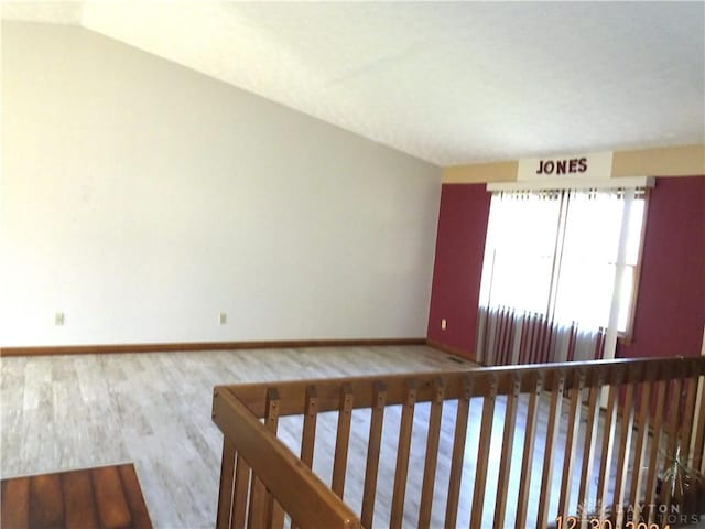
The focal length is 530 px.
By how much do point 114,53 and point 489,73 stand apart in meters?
3.54

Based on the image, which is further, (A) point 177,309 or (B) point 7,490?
(A) point 177,309

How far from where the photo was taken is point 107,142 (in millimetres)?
5023

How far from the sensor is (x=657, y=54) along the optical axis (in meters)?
2.86

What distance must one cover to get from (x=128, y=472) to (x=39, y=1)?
149 inches

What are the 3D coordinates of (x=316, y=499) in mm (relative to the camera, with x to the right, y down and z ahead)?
(-69, 455, 1016)

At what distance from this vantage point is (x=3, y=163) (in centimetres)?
463

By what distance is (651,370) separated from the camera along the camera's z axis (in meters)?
2.54

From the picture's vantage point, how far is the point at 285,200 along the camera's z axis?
19.4ft

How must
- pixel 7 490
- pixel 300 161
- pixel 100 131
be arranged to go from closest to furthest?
pixel 7 490
pixel 100 131
pixel 300 161

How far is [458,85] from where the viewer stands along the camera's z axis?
400 cm

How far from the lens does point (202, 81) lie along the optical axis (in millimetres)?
5375

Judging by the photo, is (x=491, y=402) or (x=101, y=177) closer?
(x=491, y=402)

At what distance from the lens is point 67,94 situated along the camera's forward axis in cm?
482

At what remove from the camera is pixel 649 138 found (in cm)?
408

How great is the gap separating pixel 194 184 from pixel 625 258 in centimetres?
414

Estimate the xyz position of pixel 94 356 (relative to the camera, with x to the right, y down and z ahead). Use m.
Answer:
(-2.47, 0.88, 5.03)

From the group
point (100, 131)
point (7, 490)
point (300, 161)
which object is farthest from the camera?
point (300, 161)

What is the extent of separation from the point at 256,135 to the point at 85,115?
5.42 feet

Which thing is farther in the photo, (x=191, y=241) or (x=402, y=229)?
(x=402, y=229)

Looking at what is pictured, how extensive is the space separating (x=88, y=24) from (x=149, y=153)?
122 centimetres

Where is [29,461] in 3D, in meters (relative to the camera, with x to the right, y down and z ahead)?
(-1.77, 1.08, 2.88)

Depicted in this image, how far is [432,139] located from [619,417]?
3.24 meters
